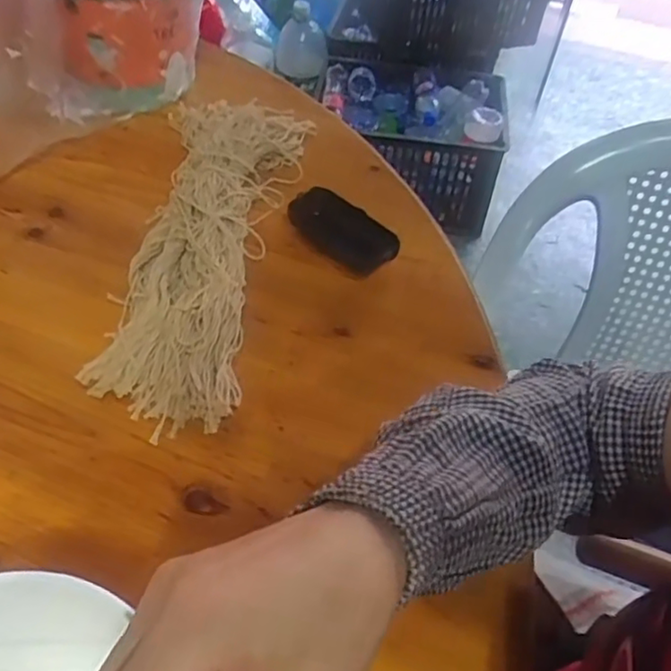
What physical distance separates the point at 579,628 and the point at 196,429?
1.395 feet

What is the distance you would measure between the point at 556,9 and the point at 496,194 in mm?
901

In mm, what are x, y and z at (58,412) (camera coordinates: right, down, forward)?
(-208, 58, 474)

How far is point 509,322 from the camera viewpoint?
1533 mm

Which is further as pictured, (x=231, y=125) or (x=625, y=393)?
(x=231, y=125)

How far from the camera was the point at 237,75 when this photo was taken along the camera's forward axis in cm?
77.4

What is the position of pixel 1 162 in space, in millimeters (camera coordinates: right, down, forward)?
(-329, -170, 620)

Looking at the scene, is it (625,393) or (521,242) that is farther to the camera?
(521,242)

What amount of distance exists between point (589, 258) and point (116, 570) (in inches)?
61.76

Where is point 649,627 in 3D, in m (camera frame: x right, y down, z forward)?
(0.142, 0.132, 0.284)

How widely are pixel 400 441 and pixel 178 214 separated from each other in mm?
362

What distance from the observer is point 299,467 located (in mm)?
454

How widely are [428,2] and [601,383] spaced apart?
147.7 cm

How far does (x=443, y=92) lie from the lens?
164.2 cm

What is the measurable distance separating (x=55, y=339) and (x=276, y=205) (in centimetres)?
24.0

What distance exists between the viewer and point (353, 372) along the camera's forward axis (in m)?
0.510

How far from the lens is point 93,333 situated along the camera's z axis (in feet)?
1.699

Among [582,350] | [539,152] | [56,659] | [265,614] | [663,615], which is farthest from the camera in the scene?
[539,152]

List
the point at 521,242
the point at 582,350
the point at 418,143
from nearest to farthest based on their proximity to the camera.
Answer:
the point at 521,242 → the point at 582,350 → the point at 418,143

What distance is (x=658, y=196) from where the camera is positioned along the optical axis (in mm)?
799

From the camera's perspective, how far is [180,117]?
69.6 cm

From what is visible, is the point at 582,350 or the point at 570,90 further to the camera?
the point at 570,90

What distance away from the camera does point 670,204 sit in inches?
31.60
